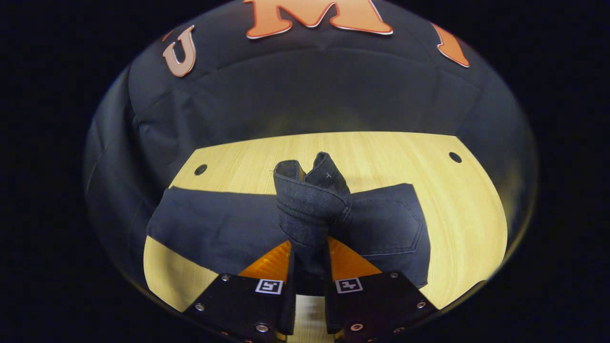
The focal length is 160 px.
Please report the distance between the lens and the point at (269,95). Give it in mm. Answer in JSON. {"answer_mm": 365}
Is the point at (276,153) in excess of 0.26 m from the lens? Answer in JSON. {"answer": true}
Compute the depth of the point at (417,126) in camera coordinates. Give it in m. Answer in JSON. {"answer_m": 0.407}
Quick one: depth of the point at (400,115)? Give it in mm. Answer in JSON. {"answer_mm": 379}
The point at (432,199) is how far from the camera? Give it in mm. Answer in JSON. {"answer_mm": 270}
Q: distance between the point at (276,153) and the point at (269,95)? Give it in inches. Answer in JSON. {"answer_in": 8.0}
